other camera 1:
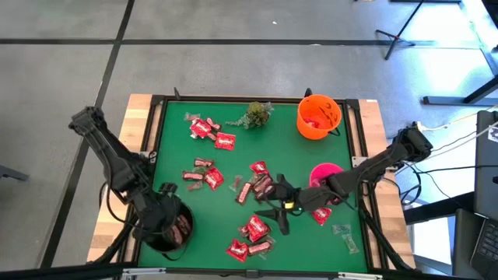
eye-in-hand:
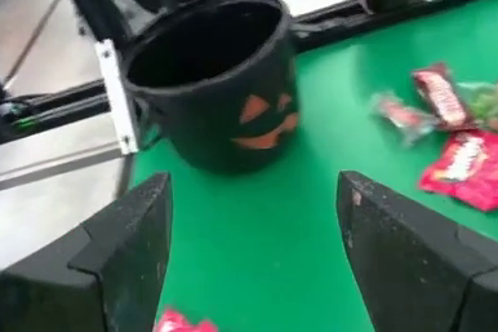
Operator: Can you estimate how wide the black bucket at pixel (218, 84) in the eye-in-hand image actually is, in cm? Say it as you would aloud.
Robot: Fifteen centimetres
